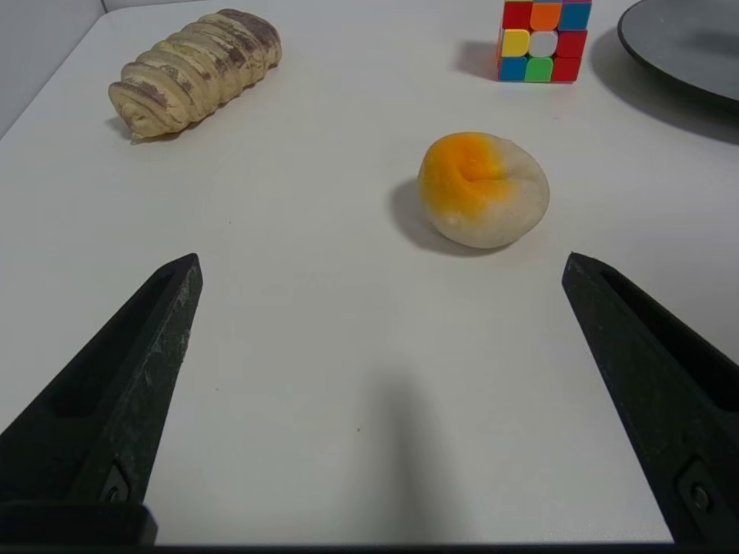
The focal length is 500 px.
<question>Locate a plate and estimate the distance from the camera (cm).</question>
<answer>column 688, row 46, 39.2 cm</answer>
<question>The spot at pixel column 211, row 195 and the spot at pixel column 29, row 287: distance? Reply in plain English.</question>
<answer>The distance separating the spot at pixel column 211, row 195 and the spot at pixel column 29, row 287 is roughly 10.8 cm.</answer>
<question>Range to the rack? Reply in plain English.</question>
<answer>The camera can't see the rack from here.</answer>
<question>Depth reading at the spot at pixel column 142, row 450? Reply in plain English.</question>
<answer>Measured from the camera, the spot at pixel column 142, row 450 is 8.2 cm away.</answer>
